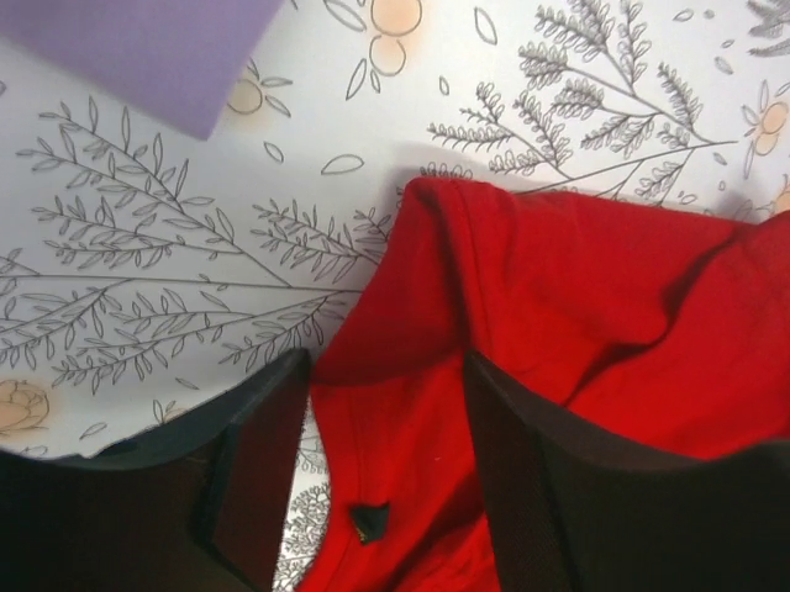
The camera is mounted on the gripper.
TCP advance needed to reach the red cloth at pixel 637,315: 20 millimetres.
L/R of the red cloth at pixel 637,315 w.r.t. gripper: Right.
